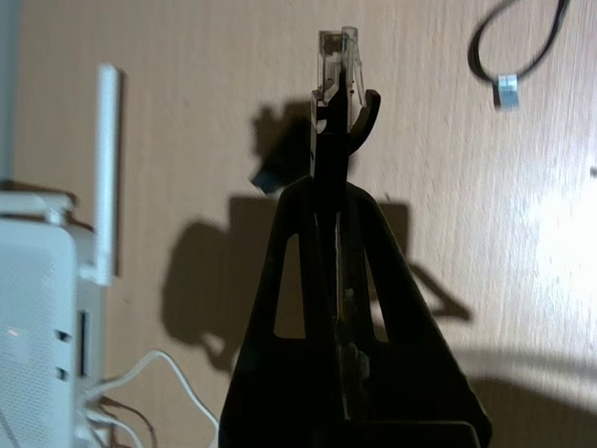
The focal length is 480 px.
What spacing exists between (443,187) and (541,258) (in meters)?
0.07

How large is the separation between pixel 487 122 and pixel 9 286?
1.308 ft

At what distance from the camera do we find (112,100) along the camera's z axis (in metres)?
0.38

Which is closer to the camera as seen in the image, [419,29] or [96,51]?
[419,29]

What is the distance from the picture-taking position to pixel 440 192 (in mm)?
306

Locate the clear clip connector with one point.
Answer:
[337, 66]

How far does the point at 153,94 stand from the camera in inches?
14.88

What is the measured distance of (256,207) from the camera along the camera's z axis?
13.79 inches

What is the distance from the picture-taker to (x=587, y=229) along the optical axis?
0.28 meters

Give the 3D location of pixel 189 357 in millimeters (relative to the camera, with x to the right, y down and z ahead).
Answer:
(-88, 108, 378)

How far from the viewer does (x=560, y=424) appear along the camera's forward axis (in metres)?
0.29

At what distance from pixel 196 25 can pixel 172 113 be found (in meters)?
0.07

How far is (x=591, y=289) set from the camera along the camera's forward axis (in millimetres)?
279

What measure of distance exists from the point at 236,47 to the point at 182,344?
9.33 inches

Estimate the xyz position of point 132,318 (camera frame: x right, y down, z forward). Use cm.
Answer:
(-14.1, 8.0, 39.5)

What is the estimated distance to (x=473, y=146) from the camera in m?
0.30

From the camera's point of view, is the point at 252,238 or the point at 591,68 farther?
the point at 252,238

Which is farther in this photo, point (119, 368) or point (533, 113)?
point (119, 368)
